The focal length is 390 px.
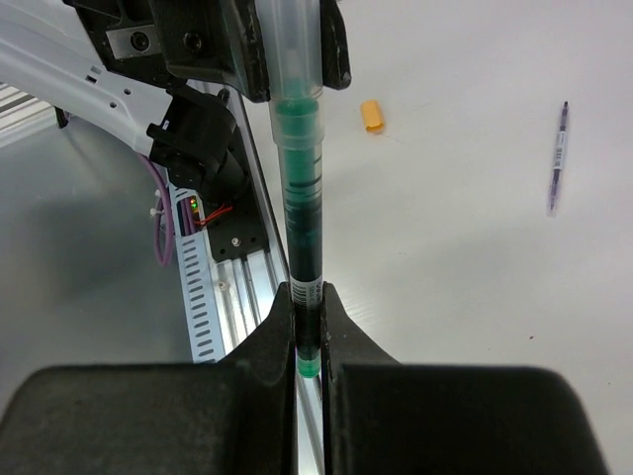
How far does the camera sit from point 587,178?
0.40 metres

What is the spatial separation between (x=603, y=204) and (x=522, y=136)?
0.11 metres

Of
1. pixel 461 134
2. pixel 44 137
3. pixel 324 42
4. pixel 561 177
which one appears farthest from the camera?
pixel 44 137

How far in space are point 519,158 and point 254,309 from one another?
13.41 inches

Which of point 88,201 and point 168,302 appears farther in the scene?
point 88,201

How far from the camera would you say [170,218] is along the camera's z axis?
50.2cm

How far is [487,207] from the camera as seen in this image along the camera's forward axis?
417mm

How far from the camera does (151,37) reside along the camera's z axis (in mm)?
133

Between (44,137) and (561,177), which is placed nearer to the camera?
(561,177)

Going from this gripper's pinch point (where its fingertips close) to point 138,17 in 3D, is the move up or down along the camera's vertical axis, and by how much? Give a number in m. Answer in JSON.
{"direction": "up", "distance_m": 0.099}

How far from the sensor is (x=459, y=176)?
0.44 metres

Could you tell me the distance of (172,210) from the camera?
519 mm

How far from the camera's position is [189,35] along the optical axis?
0.12 m

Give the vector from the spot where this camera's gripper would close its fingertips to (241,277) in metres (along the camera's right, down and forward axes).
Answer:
(-0.084, 0.025, 0.305)

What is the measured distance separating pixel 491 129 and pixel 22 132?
2.410ft

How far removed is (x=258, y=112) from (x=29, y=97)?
46.1cm

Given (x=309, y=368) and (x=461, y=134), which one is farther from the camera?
(x=461, y=134)

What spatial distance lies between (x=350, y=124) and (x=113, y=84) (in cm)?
27.6

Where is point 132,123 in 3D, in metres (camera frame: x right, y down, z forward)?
(-0.166, -0.105, 0.350)

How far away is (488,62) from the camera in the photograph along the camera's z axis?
19.08 inches

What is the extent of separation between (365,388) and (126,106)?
1.255 feet

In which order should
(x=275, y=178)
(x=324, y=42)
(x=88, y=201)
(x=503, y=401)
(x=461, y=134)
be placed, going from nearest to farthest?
(x=503, y=401) < (x=324, y=42) < (x=461, y=134) < (x=275, y=178) < (x=88, y=201)

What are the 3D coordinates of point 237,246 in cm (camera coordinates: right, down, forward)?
(-9.1, 1.0, 45.9)

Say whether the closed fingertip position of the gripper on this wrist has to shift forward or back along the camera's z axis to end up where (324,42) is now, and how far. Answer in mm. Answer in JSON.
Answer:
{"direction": "back", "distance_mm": 78}

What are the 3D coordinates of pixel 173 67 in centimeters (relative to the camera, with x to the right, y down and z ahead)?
(-4.3, -5.1, 11.6)

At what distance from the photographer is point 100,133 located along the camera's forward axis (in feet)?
1.99

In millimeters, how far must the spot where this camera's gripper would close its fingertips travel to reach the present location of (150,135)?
278
